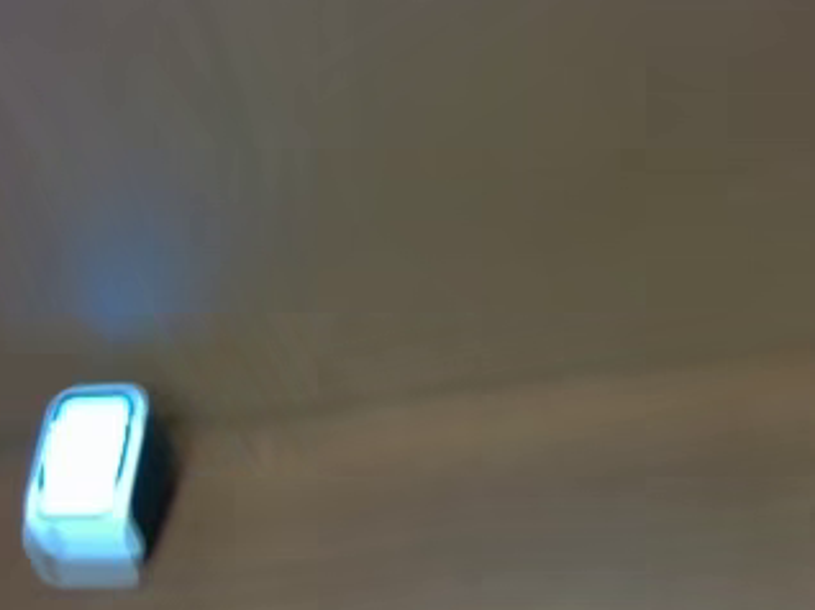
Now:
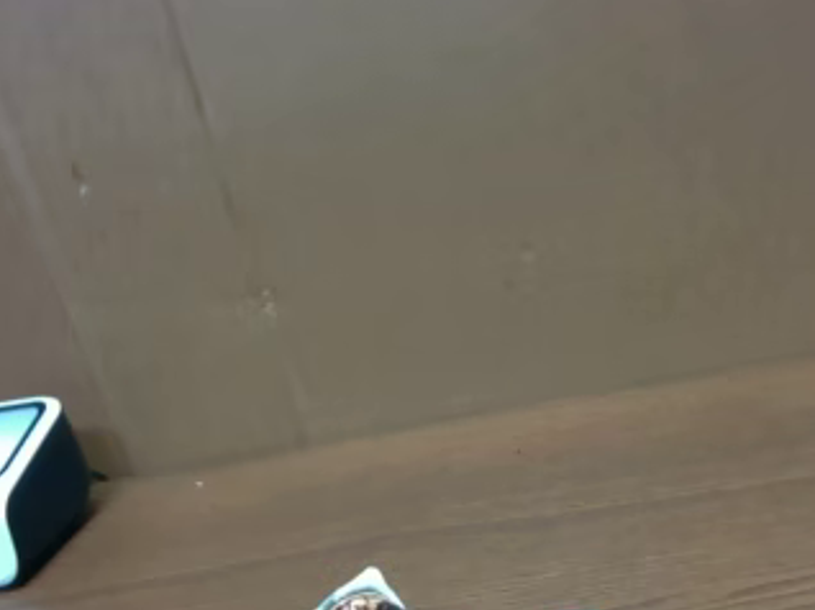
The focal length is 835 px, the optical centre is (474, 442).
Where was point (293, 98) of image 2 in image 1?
[348, 150]
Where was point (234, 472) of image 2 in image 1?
[297, 435]
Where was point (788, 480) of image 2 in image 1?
[758, 515]
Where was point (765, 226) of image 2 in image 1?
[771, 253]
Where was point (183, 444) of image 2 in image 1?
[244, 401]
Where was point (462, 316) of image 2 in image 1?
[496, 315]
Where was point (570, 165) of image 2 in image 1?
[605, 206]
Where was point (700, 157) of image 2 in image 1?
[724, 202]
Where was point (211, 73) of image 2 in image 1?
[268, 127]
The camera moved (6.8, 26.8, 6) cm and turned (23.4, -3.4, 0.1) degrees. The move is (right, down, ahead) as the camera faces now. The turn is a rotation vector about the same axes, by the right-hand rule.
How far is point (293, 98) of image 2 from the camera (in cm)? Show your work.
Same point in image 1: (348, 150)
Lens distortion: small
Corrected for the turn = (348, 150) rotated by (-23.4, 3.4, -0.1) degrees = (404, 503)
Parallax in y = 503 - 98 = 405 px
Pixels from centre = 503 - 442 = 61 px
Depth = (focal length * move down - pixels from centre * move ahead) / parallax = (835 * 26.8 - 61 * 6) / 405 = (22378 - 366) / 405 = 22012 / 405 = 54.4 cm
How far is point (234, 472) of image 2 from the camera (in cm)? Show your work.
Same point in image 1: (297, 435)
Lens distortion: small
Corrected for the turn = (297, 435) rotated by (-23.4, 3.4, -0.1) degrees = (336, 793)
Parallax in y = 793 - 472 = 321 px
Pixels from centre = 793 - 442 = 351 px
Depth = (focal length * move down - pixels from centre * move ahead) / parallax = (835 * 26.8 - 351 * 6) / 321 = (22378 - 2106) / 321 = 20272 / 321 = 63.2 cm
